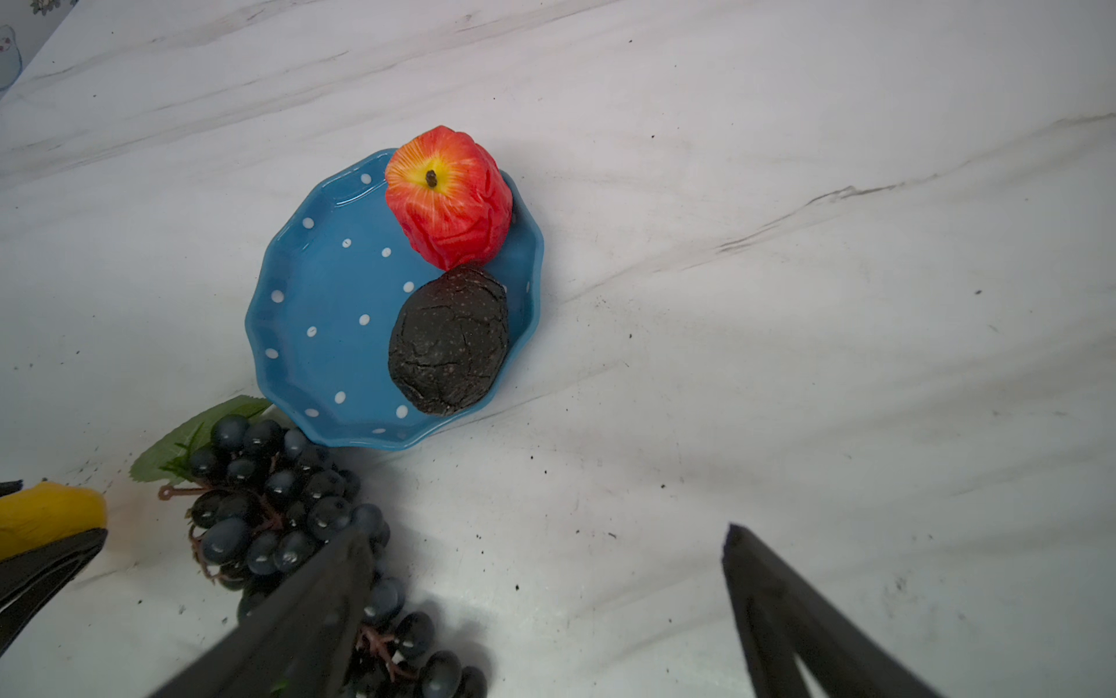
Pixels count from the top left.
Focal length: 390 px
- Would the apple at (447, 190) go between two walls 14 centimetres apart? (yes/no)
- yes
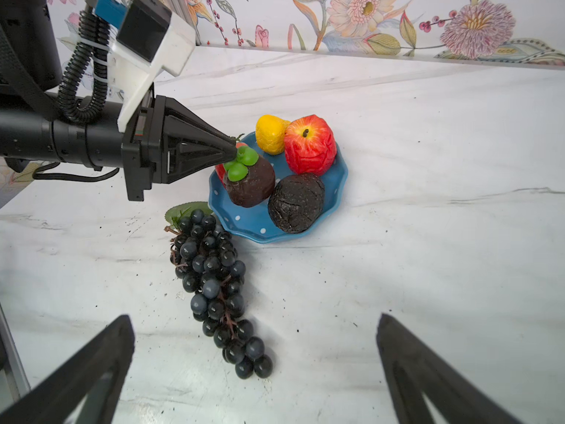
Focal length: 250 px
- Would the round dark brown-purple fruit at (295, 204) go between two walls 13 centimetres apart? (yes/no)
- yes
